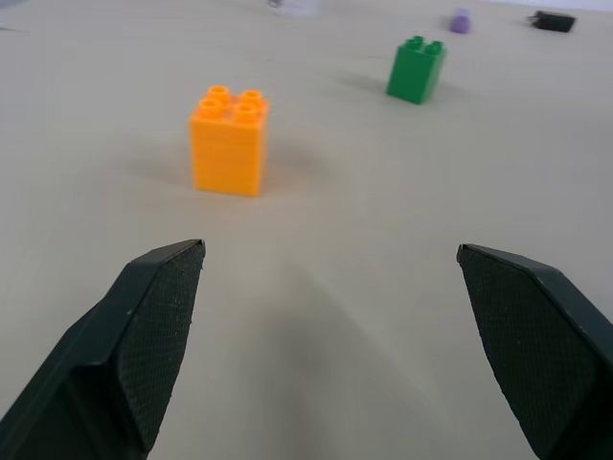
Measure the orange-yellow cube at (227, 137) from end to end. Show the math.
True span ≈ 5.0 cm
Opposite edges: (224, 192), (230, 94)
Span in the image = √((230 − 224)² + (192 − 94)²) = 98 px
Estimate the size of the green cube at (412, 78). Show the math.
True span ≈ 4.3 cm
Opposite edges: (405, 100), (424, 43)
Span in the image = √((424 − 405)² + (100 − 43)²) = 60 px
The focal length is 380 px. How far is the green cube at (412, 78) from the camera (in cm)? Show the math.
Distance = focal length × true span / span in the image = 380 × 4.3 / 60 = 27.2 cm
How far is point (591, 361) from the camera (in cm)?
5.8
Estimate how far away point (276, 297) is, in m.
0.14
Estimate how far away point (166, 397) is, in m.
0.07
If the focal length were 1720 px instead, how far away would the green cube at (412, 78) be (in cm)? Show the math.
Distance = focal length × true span / span in the image = 1720 × 4.3 / 60 = 123.3 cm
